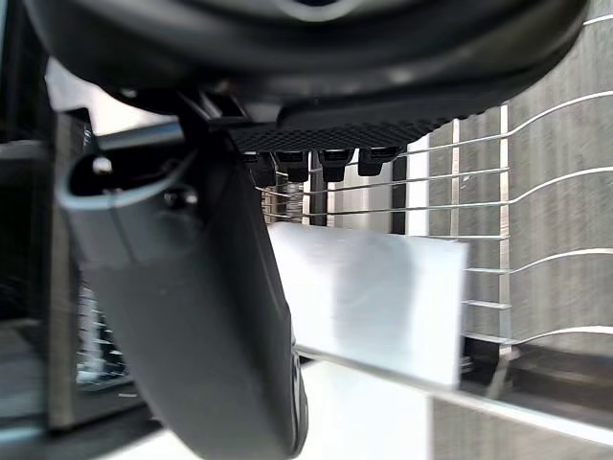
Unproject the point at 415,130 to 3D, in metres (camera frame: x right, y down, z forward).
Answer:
(0.026, -0.026, 0.073)

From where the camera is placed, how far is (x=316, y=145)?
0.283 ft

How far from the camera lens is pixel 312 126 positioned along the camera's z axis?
6.6 cm

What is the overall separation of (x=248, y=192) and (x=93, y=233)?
31 millimetres

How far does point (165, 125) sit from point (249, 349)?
4.5 cm

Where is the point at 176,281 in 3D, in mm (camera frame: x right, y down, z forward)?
(-23, 8, 48)

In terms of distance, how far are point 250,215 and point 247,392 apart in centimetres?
3.8

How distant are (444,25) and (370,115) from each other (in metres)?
0.021

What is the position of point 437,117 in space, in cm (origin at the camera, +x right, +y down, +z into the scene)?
(2.7, -2.5, 6.1)

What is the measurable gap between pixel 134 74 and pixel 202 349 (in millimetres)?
49

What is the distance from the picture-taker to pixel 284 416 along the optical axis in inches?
2.82

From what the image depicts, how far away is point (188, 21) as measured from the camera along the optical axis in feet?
0.132

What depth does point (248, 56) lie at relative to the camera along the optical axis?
44mm

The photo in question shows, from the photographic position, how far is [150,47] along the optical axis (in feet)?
0.139

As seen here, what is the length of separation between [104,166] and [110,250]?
0.017 meters

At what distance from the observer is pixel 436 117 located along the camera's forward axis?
0.061 metres

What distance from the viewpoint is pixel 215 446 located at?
0.221 feet

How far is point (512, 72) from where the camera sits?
48 millimetres

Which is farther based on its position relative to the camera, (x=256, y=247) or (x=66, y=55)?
(x=256, y=247)

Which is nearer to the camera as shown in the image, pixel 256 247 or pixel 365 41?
pixel 365 41
